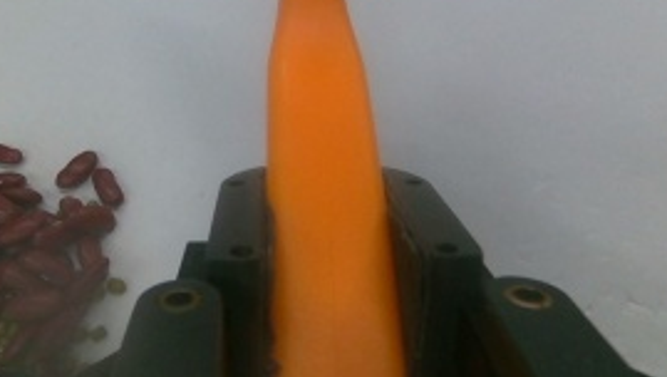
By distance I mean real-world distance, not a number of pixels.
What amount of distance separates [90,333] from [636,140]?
187 mm

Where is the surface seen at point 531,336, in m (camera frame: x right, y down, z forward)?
(0.022, 0.017, 0.064)

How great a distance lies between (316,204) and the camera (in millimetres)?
86

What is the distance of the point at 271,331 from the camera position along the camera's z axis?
3.15 inches

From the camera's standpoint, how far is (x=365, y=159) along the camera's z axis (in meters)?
0.089

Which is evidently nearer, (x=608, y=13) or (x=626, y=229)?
(x=626, y=229)

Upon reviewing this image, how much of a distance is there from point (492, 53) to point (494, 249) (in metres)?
0.081

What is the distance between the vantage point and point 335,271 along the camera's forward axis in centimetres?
8.4

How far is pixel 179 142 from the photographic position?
186 millimetres

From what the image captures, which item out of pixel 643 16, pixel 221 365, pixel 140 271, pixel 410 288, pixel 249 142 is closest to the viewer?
pixel 221 365

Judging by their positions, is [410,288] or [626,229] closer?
[410,288]

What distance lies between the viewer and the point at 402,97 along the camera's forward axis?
0.199 meters

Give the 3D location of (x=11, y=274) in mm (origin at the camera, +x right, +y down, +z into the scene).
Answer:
(-95, 25, 150)

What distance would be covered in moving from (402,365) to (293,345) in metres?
0.016

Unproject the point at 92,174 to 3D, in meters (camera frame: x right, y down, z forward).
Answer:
(-0.082, -0.005, 0.176)

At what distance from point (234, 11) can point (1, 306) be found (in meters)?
0.142

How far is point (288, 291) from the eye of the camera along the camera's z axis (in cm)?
8.3

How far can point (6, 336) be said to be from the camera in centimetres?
14.7

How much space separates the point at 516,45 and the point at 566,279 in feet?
0.306

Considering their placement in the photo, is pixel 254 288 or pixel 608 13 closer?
pixel 254 288

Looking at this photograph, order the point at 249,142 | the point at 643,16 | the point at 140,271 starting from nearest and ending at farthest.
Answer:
the point at 140,271
the point at 249,142
the point at 643,16

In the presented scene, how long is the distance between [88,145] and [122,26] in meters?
0.060

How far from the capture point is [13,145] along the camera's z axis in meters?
0.183
